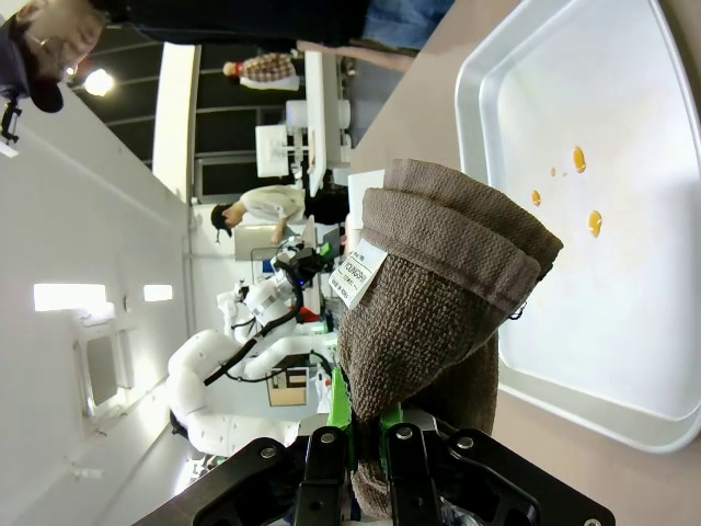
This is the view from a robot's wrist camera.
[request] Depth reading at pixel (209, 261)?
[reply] 19 ft
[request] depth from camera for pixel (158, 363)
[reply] 13 ft
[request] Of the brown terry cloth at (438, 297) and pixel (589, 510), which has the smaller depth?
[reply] Pixel (589, 510)
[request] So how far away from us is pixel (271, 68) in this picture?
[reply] 14 ft
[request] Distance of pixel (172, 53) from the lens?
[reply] 17 ft
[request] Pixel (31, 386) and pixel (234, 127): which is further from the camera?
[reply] Pixel (234, 127)
